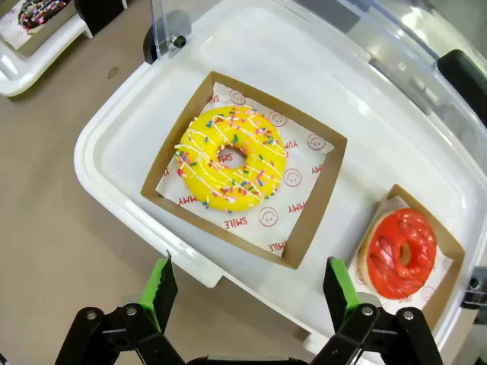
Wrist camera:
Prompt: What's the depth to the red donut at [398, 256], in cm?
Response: 22.7 cm

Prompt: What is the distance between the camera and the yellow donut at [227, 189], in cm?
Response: 21.5 cm

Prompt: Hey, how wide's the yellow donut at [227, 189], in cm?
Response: 8.8 cm

